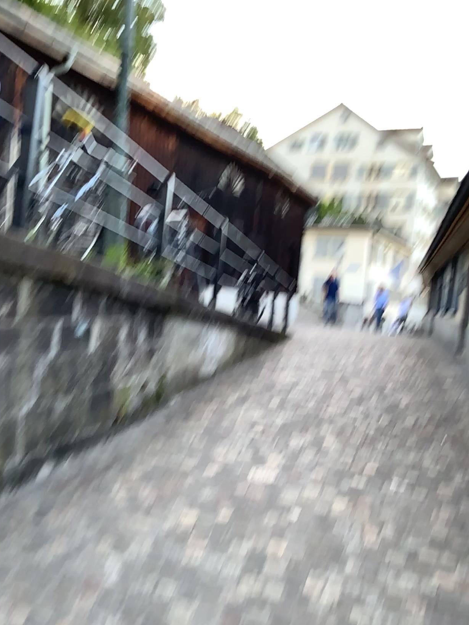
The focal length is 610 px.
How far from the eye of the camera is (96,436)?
4194 mm

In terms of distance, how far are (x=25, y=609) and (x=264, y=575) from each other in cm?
97

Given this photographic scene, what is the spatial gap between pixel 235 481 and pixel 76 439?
1.10m

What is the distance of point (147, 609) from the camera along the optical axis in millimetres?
2298

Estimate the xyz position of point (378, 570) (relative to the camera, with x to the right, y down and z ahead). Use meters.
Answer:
(0.65, 1.17, 2.73)

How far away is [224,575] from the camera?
257cm

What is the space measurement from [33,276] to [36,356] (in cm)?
45

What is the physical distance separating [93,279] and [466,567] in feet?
8.83

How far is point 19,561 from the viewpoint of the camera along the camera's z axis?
2.56 metres

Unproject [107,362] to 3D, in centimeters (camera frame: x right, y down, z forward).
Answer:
(-89, 35, 428)

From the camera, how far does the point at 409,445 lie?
459 cm

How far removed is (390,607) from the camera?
245 centimetres

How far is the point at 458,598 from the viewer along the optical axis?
101 inches

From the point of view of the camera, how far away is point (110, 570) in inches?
100

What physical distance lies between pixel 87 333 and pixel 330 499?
1.84 m

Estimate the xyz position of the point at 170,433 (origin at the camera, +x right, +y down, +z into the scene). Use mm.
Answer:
(-466, 882, 4424)

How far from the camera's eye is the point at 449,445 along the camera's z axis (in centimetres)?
469
